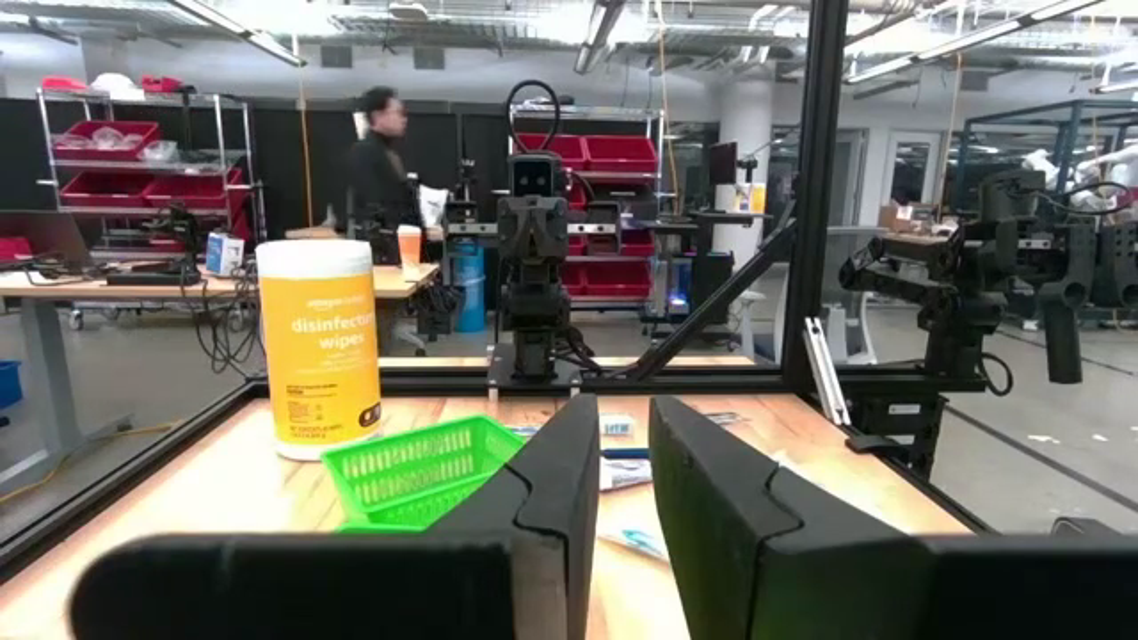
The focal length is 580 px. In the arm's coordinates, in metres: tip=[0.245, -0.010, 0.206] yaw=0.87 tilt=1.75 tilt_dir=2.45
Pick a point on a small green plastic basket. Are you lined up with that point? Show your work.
Small green plastic basket: pixel (404, 473)
Spot straight below the gripper: below the image
Gap right in the image ≈ -0.145 m
Gap up in the image ≈ 0.344 m
Image right, in the arm's axes = (cos(yaw), sin(yaw)) = (cos(0.87), sin(0.87)) = (0.645, 0.764)
Image up, in the arm's axes = (-sin(yaw), cos(yaw)) = (-0.764, 0.645)
Move = gap right × image right + gap up × image up = -0.145 × (0.645, 0.764) + 0.344 × (-0.764, 0.645) = (-0.356, 0.111) m
New position = tip + move = (0.245, -0.010) + (-0.356, 0.111) = (-0.111, 0.101) m
Distance to move = √((-0.356)² + 0.111²) = 0.373 m
Lined up (within 0.02 m)? 0.373 ≥ 0.02, so no
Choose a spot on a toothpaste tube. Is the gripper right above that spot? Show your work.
Toothpaste tube: pixel (623, 472)
Spot straight below the gripper: below the image
Gap right in the image ≈ 0.042 m
Gap up in the image ≈ 0.403 m
Image right, in the arm's axes = (cos(yaw), sin(yaw)) = (cos(0.87), sin(0.87)) = (0.645, 0.764)
Image up, in the arm's axes = (-sin(yaw), cos(yaw)) = (-0.764, 0.645)
Move = gap right × image right + gap up × image up = 0.042 × (0.645, 0.764) + 0.403 × (-0.764, 0.645) = (-0.281, 0.292) m
New position = tip + move = (0.245, -0.010) + (-0.281, 0.292) = (-0.036, 0.282) m
Distance to move = √((-0.281)² + 0.292²) = 0.405 m
Lined up (within 0.02 m)? 0.405 ≥ 0.02, so no
